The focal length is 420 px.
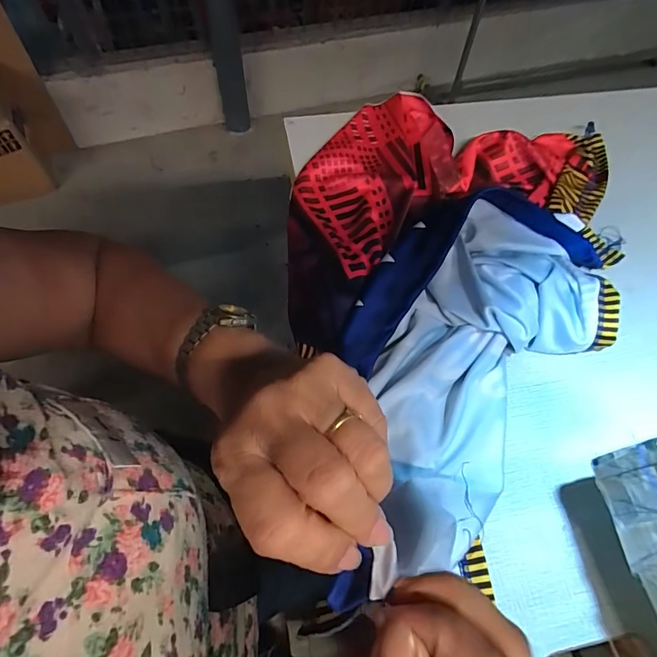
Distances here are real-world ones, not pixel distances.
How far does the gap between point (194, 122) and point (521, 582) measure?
1752mm

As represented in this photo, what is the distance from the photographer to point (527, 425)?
1.023 feet

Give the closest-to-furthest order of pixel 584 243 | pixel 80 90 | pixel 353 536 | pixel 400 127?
pixel 353 536 < pixel 584 243 < pixel 400 127 < pixel 80 90

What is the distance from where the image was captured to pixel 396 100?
1.556 feet

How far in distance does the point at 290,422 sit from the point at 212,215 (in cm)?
128.2

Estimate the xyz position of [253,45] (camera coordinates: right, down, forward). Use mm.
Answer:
(-269, -1020, 1526)

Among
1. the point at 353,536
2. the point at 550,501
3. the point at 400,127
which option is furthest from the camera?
the point at 400,127

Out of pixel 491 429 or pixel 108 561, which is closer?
pixel 108 561

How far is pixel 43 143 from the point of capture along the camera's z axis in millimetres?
1431

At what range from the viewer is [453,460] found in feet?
0.930

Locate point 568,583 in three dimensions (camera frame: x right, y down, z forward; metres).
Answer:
(0.150, 0.159, 0.264)

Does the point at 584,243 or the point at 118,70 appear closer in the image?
the point at 584,243

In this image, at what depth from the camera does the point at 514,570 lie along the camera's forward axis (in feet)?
0.872

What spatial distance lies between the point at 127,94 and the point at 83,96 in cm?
14.0

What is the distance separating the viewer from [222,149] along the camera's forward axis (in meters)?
1.648

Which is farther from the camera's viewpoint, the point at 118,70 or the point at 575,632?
the point at 118,70

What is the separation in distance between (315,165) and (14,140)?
1311mm

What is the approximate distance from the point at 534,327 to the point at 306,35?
5.386ft

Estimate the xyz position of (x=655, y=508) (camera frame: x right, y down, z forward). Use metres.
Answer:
(0.159, 0.088, 0.207)

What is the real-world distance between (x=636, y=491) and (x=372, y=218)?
27.8 cm

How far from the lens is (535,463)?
29.9cm

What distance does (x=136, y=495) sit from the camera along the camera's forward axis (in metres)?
0.210

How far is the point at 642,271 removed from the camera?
0.385 m
